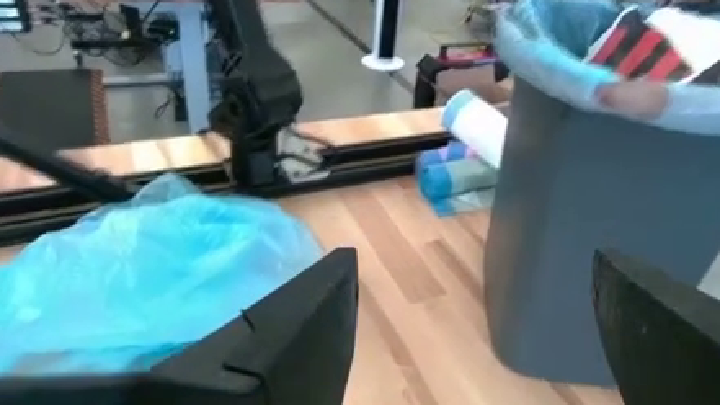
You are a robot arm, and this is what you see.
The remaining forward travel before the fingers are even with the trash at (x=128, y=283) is 9.6 in.
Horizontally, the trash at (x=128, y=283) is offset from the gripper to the left.
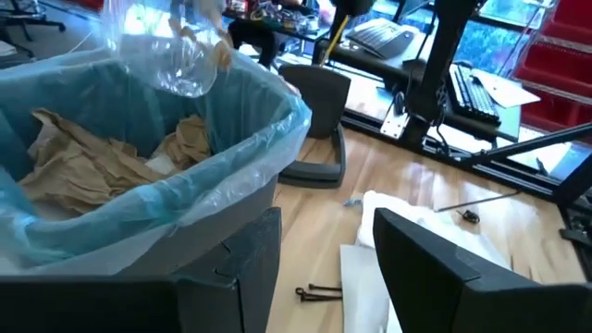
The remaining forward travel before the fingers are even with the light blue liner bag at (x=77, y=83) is 7.0 in.
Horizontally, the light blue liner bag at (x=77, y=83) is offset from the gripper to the left.
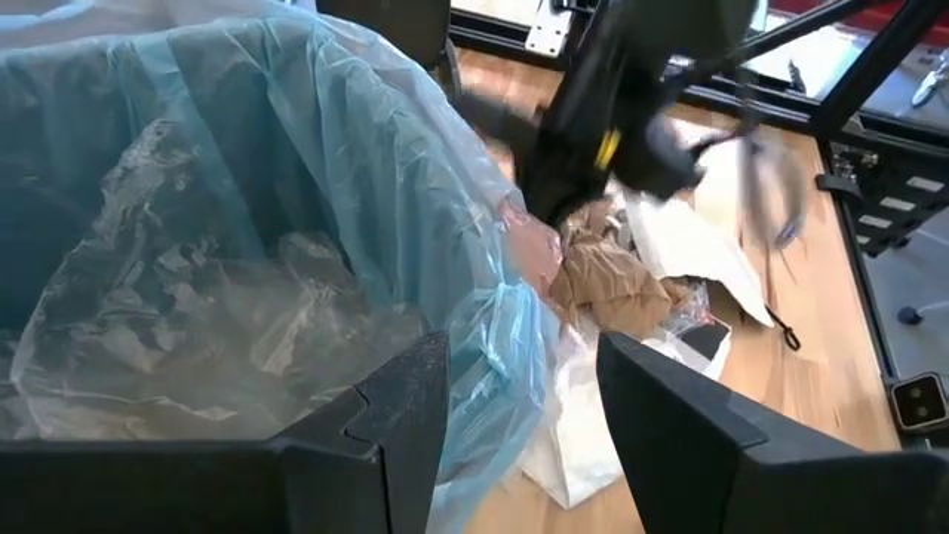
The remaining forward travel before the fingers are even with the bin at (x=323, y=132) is 2.4 in.
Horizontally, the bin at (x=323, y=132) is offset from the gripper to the left.
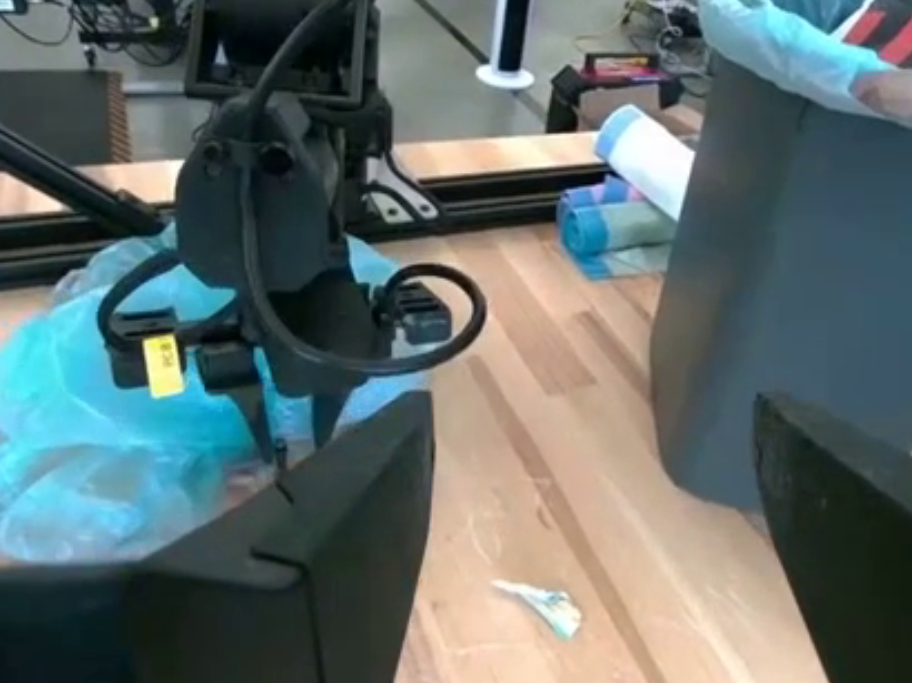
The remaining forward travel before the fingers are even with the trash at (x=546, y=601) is 8.2 in.
